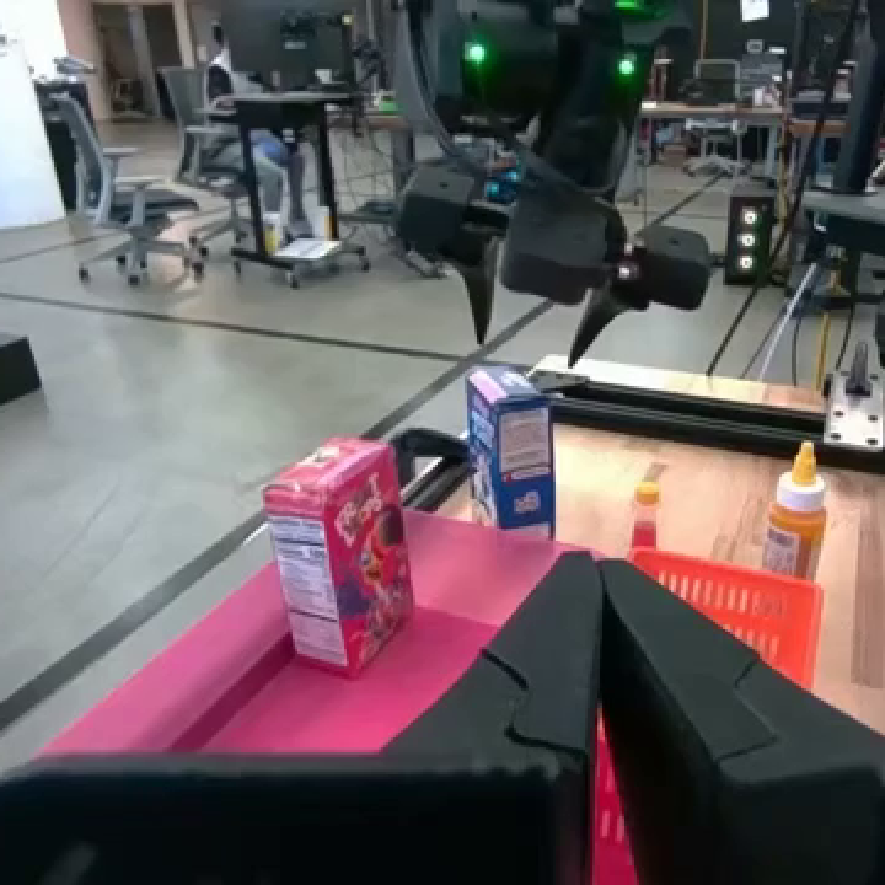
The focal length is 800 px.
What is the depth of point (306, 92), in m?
4.12
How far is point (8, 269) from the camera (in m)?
4.78
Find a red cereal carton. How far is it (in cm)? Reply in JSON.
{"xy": [333, 500], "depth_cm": 41.6}
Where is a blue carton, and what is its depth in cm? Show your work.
Pixel: (507, 406)
Edge pixels: (506, 369), (514, 528)
Size in the image = sqrt((514 - 506)**2 + (528 - 369)**2) = 159 px
True size ~ 11.1 cm
Distance from the camera = focal length * true size / size in the image = 800 * 11.1 / 159 = 55.8 cm
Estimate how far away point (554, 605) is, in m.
0.09
